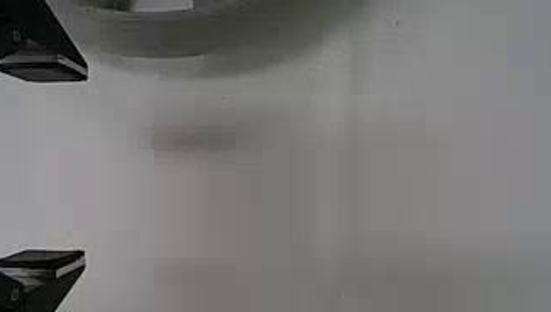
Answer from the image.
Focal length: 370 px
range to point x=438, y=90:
23.5 cm
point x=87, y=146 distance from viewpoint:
22.3 cm
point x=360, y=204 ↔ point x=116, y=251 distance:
15.4 cm
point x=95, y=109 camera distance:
22.5 cm
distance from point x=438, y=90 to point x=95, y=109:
21.5 cm
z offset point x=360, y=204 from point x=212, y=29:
3.2 cm
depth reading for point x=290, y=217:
22.4 cm
